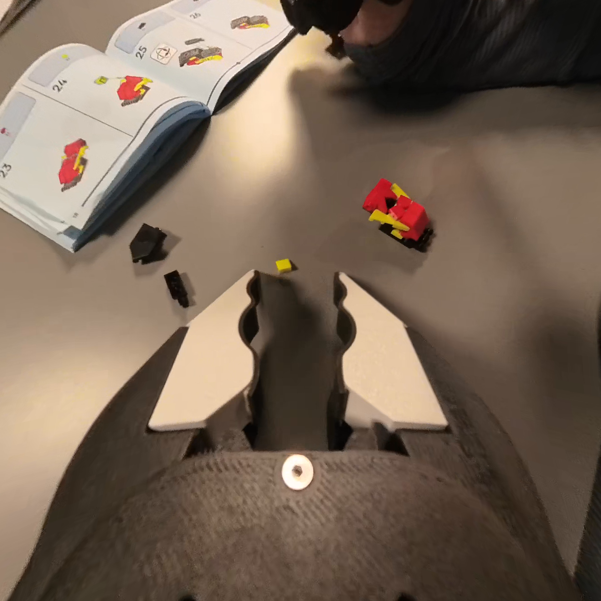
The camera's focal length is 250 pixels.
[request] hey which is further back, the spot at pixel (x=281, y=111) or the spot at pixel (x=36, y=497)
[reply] the spot at pixel (x=281, y=111)
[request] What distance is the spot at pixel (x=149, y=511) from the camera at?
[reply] 1.8in
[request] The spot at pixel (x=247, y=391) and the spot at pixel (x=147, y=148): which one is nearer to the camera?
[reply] the spot at pixel (x=247, y=391)
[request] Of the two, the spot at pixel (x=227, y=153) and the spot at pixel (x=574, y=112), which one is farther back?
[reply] the spot at pixel (x=574, y=112)
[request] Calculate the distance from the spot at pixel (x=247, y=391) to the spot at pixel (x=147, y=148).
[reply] 6.6in
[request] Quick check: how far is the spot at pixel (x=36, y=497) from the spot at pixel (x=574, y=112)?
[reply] 17.5in
